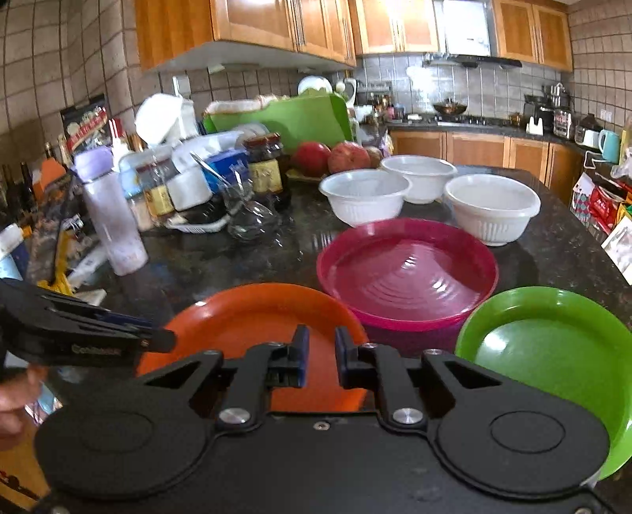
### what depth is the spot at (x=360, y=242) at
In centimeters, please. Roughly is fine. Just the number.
35

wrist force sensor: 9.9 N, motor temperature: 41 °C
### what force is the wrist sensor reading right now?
the wrist force sensor is reading 9.9 N.

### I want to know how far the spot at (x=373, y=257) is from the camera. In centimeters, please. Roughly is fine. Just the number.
33

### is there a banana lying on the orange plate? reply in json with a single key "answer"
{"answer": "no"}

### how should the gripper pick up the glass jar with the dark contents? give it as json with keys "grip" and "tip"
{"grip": "close gently around the sides of the jar", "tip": "keep it upright and avoid knocking the things packed around it"}

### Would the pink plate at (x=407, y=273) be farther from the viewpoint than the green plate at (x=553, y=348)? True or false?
True

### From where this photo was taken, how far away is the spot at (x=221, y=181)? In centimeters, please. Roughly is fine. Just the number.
41

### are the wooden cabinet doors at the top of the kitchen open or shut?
they're shut

